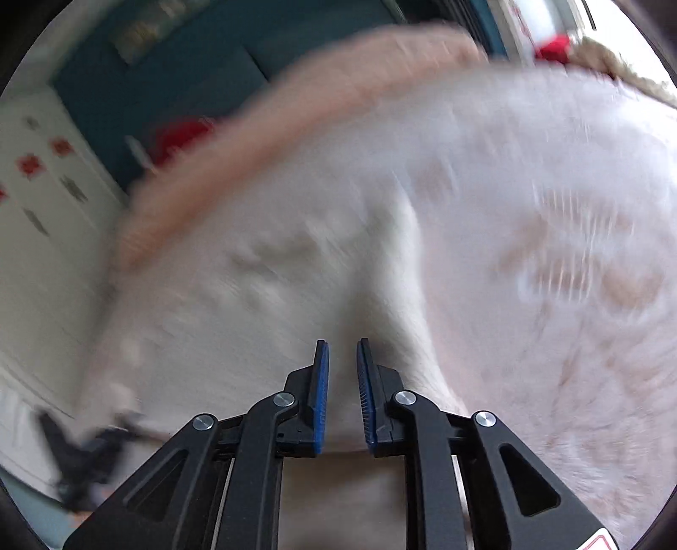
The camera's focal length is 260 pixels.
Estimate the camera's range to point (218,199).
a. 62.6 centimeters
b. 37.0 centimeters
a
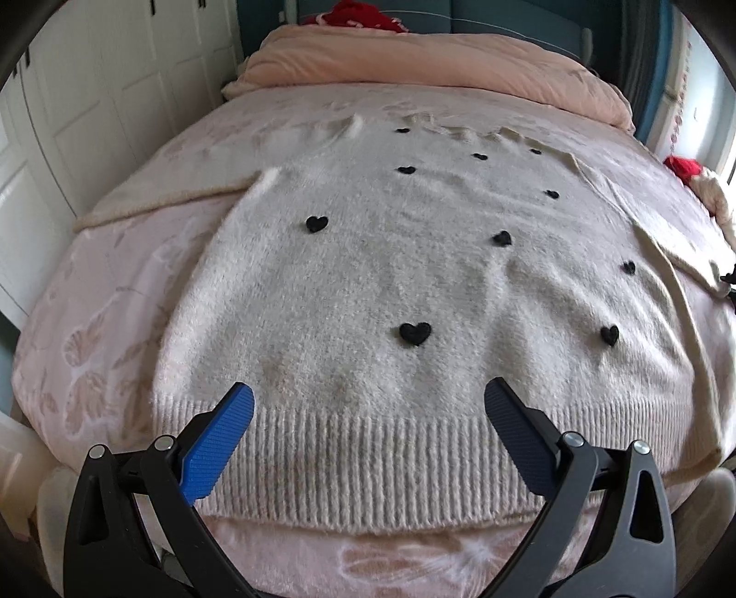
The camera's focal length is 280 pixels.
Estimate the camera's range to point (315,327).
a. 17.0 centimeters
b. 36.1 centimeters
a
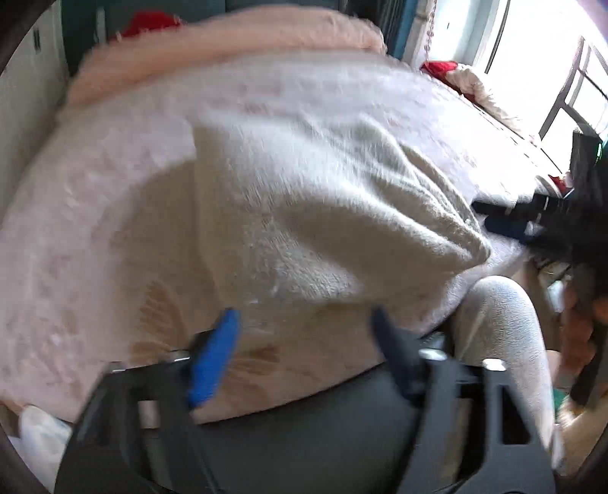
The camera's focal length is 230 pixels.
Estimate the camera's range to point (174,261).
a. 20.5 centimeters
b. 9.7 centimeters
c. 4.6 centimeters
a
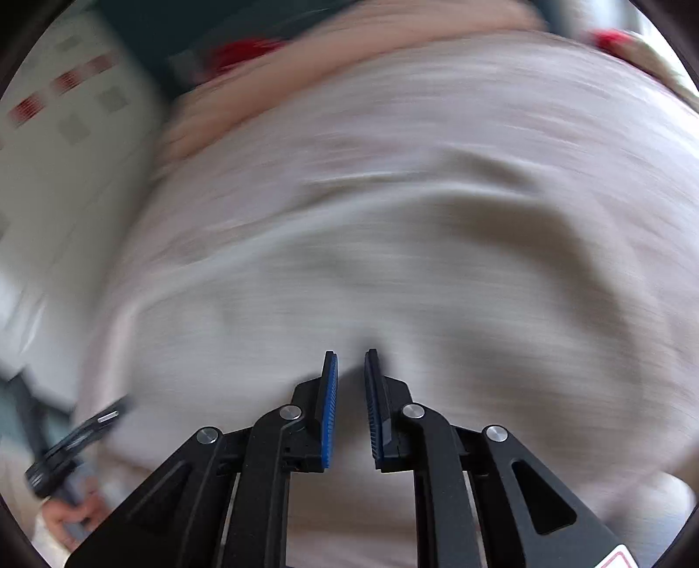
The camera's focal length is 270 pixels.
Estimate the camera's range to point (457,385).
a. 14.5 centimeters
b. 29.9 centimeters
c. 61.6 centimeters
a
